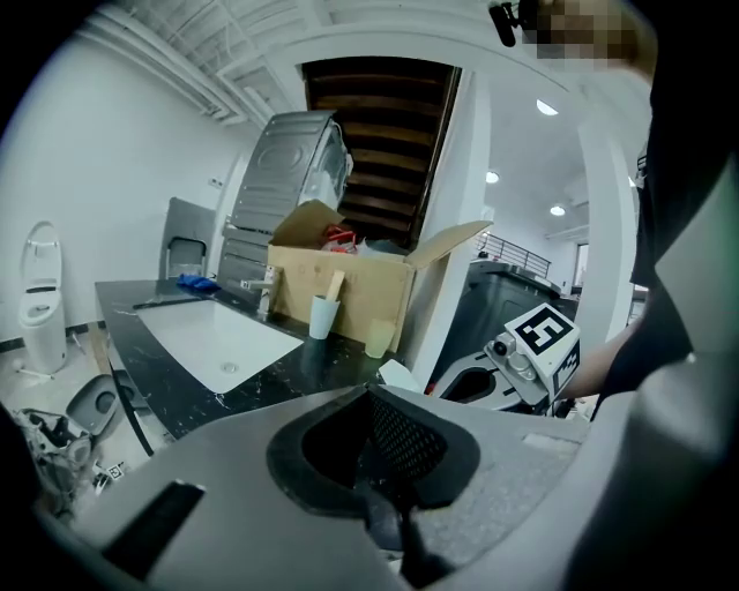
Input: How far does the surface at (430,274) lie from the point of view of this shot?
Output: 97.5 cm.
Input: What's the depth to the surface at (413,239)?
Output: 226.3 cm.
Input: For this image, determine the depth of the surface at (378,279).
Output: 50.6 cm.
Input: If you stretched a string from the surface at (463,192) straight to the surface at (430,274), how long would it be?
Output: 46.8 cm.
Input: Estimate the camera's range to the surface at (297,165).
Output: 80.3 cm.
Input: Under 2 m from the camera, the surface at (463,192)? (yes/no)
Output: Yes.
